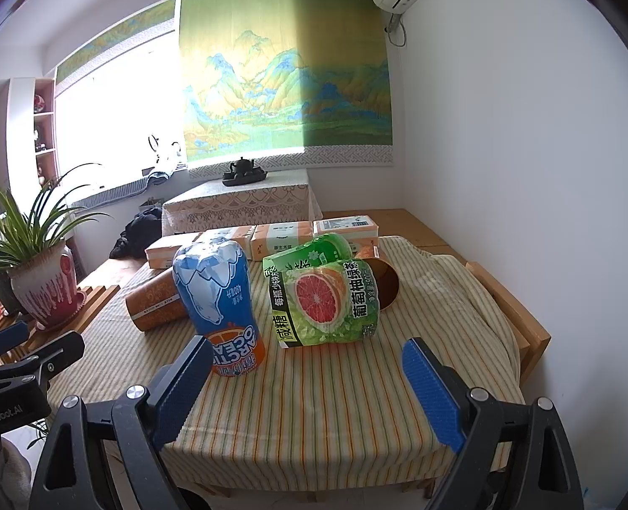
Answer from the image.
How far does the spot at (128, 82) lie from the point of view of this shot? 149 cm
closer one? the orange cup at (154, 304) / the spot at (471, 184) the orange cup at (154, 304)
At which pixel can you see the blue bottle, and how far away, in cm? (217, 296), 19 cm
